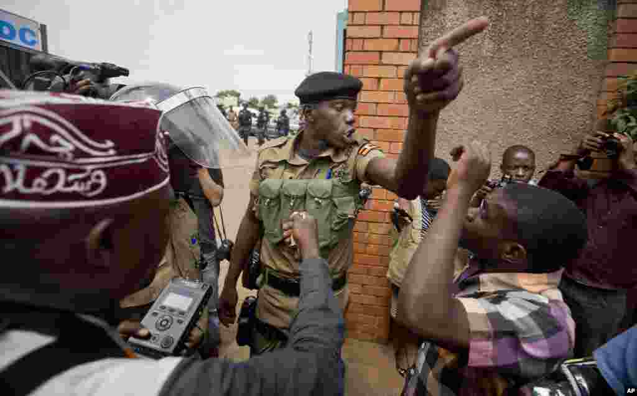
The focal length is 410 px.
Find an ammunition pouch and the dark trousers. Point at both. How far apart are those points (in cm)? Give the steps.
Ammunition pouch: pixel (313, 201), depth ~ 132.2 cm
Dark trousers: pixel (593, 314), depth ~ 167.5 cm
Difference in the image plane ~ 122.0 cm
Depth difference = 167.5 - 132.2 = 35.3 cm
Total distance = sqrt(difference in the image plane**2 + depth difference**2) = sqrt(122.0**2 + 35.3**2) = 127.0 cm
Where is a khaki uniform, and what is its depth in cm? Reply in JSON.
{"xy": [284, 255], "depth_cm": 135.2}
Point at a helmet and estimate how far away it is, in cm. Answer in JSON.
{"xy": [190, 122], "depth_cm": 144.9}
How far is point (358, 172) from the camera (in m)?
1.301
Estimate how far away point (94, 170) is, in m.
0.602
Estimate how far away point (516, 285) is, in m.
0.895
